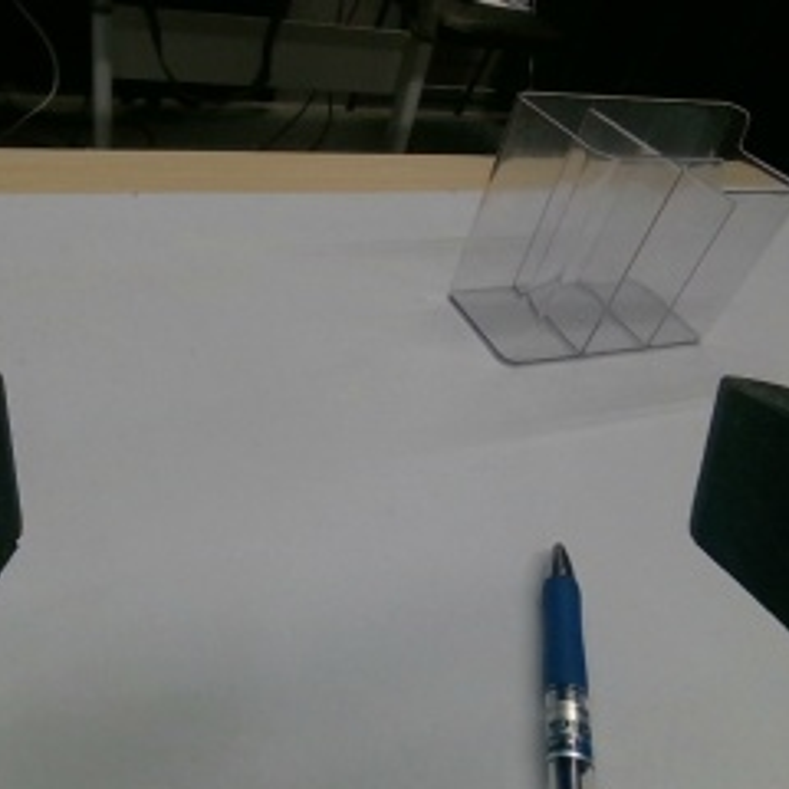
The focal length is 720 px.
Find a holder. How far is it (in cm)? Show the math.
Pixel: (629, 215)
Opposite edges: (474, 225), (770, 239)
Apparent span = sqrt((770 - 474)**2 + (239 - 225)**2) = 296 px
True span ~ 12.7 cm
Distance = focal length * true span / apparent span = 720 * 12.7 / 296 = 30.9 cm
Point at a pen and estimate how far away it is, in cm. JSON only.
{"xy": [563, 652], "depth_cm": 20.7}
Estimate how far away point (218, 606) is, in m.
0.210
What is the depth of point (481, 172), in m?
0.536
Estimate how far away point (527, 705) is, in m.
0.204
